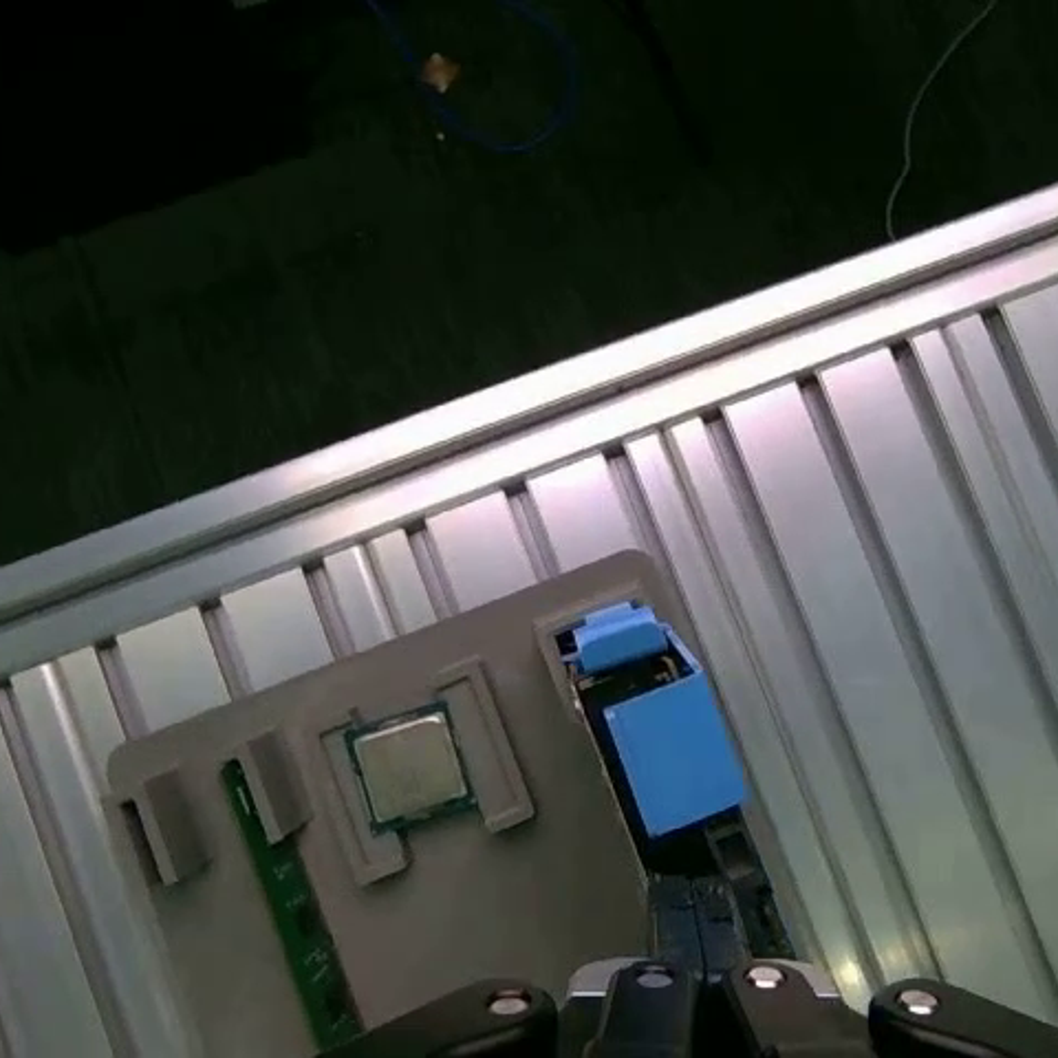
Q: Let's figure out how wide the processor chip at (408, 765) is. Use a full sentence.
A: Side to side, the width of the processor chip at (408, 765) is about 3.3 centimeters.
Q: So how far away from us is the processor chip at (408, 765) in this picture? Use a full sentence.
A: Relative to the camera, the processor chip at (408, 765) sits at a depth of 29.7 centimeters.
